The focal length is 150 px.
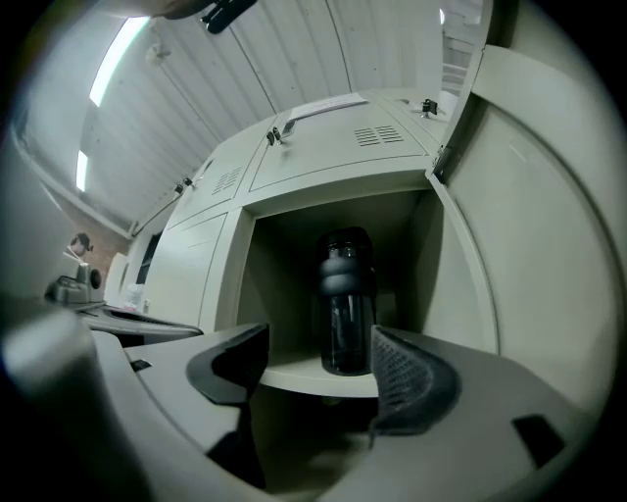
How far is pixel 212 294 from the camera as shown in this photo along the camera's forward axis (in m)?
0.15

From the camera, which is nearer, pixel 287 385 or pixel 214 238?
pixel 287 385

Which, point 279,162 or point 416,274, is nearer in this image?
point 279,162

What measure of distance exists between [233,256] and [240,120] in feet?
6.16

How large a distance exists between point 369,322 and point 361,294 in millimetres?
37

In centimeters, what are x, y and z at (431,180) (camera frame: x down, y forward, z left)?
(-7.9, 13.2, -12.9)

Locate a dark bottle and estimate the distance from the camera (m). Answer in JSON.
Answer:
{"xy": [345, 304], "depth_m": 0.177}

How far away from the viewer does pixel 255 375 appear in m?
0.07

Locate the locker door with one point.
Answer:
(534, 196)

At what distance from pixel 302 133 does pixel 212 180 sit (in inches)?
9.53

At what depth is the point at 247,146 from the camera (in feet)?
1.09

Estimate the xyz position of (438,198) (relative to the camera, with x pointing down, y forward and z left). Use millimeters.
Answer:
(-70, 157, -162)

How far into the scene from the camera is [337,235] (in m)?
0.21

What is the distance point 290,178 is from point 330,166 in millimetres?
59

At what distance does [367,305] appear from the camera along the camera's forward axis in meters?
0.18

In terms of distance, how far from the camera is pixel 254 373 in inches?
2.55

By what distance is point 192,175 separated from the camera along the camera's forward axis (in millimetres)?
1688

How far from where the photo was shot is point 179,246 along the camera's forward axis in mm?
224
